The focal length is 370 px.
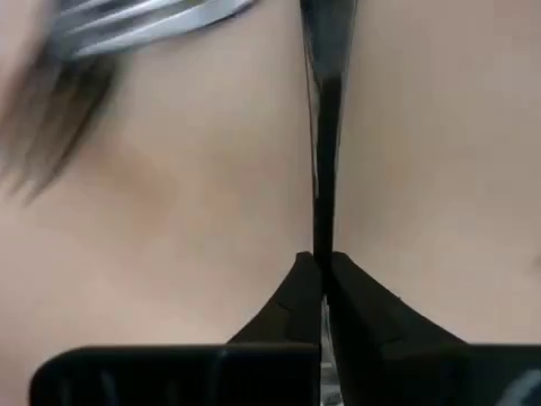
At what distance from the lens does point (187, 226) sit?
0.129m

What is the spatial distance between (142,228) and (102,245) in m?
0.020

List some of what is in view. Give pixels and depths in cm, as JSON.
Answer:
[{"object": "dark fork", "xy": [324, 148], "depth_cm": 10.7}]

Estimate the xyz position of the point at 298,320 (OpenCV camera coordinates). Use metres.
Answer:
(0.005, 0.021, 0.066)

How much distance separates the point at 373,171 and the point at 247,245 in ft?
0.160

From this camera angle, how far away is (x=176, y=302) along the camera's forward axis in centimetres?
14.2

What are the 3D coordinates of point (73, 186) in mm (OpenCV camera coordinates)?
(-69, -6, 133)

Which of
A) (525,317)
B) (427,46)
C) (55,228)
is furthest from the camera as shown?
(55,228)

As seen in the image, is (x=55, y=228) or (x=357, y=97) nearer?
(x=357, y=97)

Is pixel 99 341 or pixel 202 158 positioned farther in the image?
pixel 99 341

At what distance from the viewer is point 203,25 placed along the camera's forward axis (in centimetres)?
10.3

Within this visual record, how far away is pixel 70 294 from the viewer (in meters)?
0.153

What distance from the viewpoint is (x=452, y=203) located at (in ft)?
0.346

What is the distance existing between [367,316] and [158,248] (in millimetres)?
89

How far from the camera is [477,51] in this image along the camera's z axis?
9.0 centimetres

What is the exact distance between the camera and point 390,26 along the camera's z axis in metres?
0.093

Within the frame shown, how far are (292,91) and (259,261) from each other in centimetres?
5.7

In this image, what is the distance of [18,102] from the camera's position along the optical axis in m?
0.126
